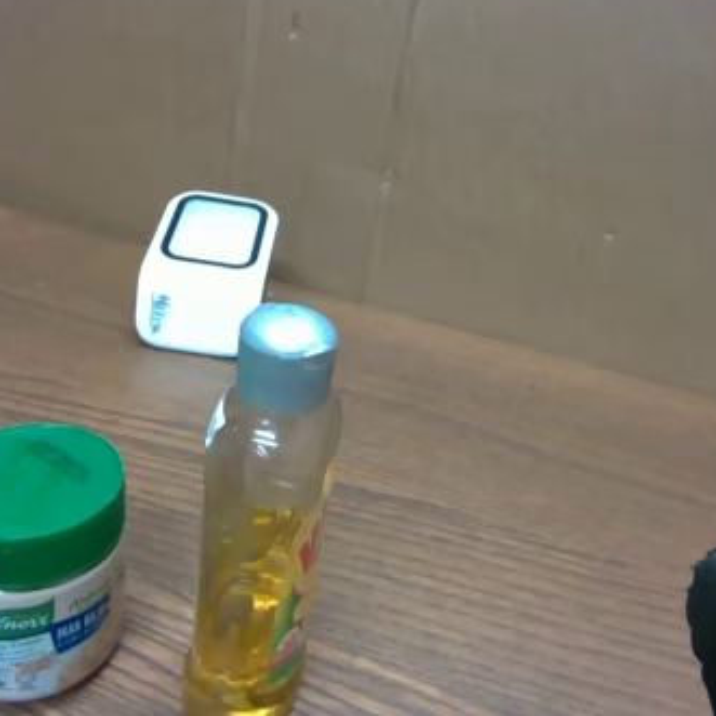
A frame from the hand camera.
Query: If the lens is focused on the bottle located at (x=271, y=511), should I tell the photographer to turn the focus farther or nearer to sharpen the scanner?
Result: Farther.
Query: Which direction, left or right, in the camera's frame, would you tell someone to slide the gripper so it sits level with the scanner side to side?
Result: Left.
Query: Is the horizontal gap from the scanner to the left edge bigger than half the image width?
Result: No.
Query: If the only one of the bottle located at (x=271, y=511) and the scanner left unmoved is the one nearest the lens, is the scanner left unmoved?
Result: No.
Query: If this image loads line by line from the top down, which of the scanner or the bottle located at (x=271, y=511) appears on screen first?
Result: The scanner.
